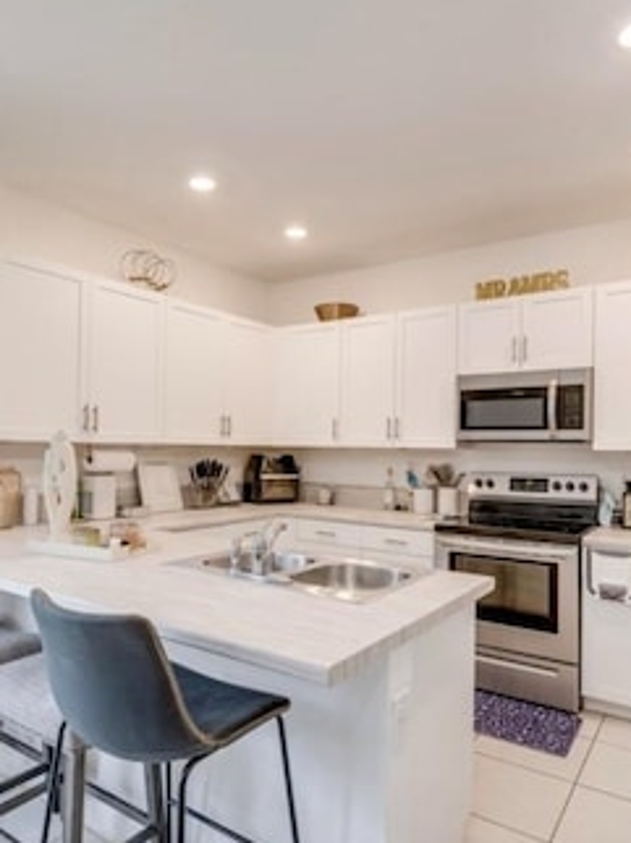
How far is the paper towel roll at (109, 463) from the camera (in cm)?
361.3
